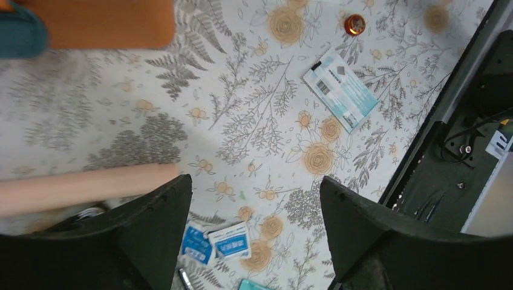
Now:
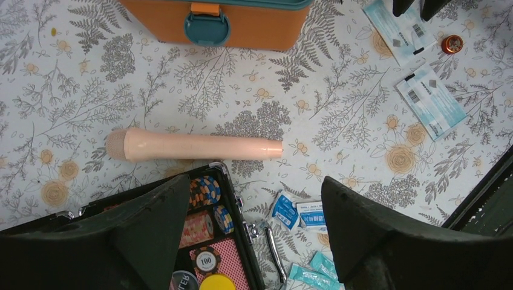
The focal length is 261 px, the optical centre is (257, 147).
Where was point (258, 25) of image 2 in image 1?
[100, 21]
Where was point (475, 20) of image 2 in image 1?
out of view
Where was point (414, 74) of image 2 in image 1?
[320, 62]
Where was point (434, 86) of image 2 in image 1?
[343, 73]
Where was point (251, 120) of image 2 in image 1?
[135, 142]
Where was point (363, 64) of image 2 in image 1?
[263, 55]
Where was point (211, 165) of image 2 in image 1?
[82, 213]
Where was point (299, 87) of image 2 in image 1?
[190, 92]
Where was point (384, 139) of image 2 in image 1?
[298, 140]
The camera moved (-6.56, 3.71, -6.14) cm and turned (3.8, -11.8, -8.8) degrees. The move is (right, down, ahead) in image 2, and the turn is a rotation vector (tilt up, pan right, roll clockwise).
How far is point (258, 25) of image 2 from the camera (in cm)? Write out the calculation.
Match in image 1: (100, 21)
Lens distortion: small
With the camera's turn undone = (100, 21) rotated by (-3.8, 11.8, 8.8) degrees = (186, 35)
Disparity in x = 186 - 258 = -72 px
Pixels from centre = 186 - 257 = -71 px
Depth = (focal length × move right - pixels from centre × move ahead) / disparity = (261 × (-6.56) - (-71) × (-6.14)) / (-72) = (-1712.16 - 435.94) / (-72) = -2148.1 / (-72) = 29.8 cm
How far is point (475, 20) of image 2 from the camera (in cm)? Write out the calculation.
Match in image 1: out of view, so can't triangulate
Estimated depth ≈ 37.2 cm
